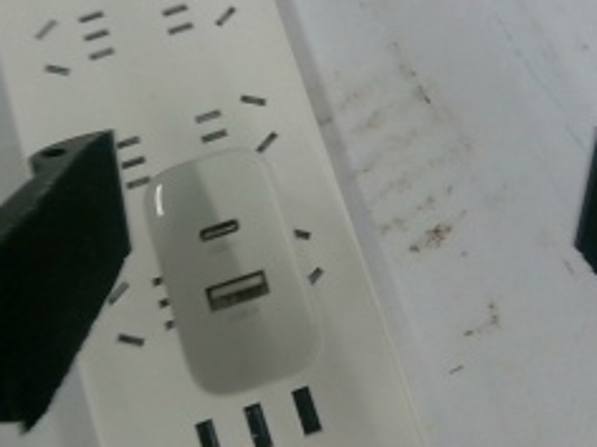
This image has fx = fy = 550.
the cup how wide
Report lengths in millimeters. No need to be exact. No cup in view
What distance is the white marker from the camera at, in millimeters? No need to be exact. Can't see any white marker
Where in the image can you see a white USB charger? 233,266
